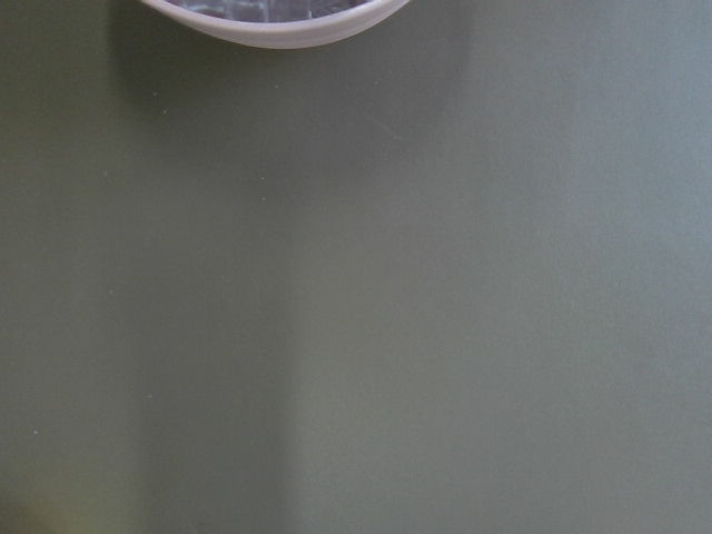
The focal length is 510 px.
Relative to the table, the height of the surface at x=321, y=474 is 0.0cm.
